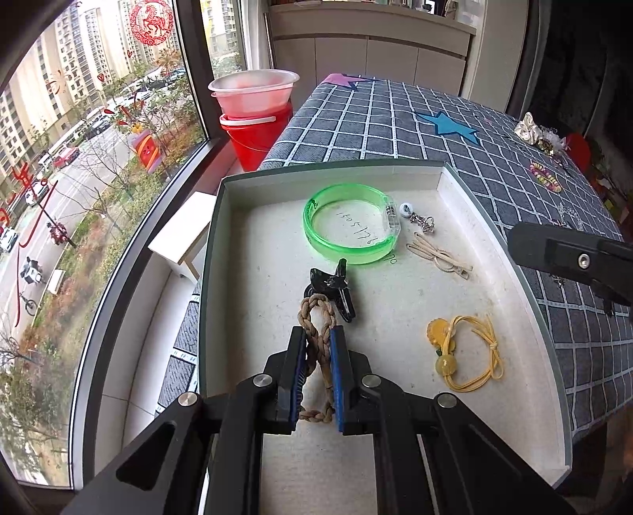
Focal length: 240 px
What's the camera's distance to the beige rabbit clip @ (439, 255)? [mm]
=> Maybe 172 millimetres.
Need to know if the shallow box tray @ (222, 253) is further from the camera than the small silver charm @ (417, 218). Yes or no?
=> No.
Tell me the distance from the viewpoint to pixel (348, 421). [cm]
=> Close to 6.6 centimetres.
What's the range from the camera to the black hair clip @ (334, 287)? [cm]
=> Roughly 14.4 centimetres from the viewpoint.
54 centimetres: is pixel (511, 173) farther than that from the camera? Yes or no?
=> No.
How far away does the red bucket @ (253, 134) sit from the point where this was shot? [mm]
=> I'd say 900 millimetres.
